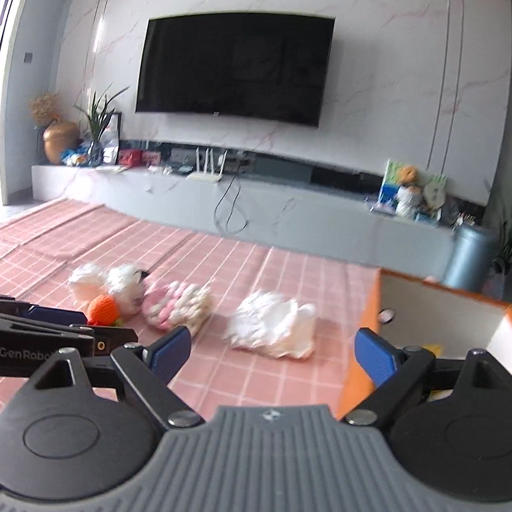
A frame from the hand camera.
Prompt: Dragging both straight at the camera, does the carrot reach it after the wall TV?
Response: No.

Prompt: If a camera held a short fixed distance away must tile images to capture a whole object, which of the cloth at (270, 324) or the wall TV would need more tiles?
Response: The wall TV.

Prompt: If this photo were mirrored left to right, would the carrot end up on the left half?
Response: No.

